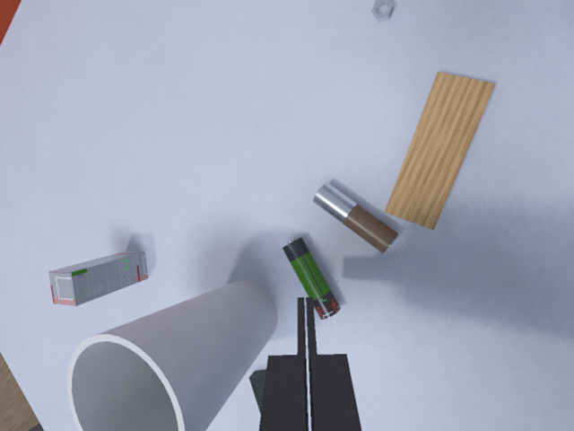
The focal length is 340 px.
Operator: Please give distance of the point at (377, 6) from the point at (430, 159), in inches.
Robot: 3
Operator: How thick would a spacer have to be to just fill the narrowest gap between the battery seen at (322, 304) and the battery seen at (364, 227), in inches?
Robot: 1
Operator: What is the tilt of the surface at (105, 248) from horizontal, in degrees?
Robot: 0
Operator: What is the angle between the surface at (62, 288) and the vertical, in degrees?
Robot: 90
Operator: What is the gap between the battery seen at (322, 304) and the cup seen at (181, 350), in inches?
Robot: 1
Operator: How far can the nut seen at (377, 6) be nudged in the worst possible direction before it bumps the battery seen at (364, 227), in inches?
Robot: 4
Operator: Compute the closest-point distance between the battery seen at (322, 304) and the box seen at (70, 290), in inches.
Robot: 5
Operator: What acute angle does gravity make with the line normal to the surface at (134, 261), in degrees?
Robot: 90
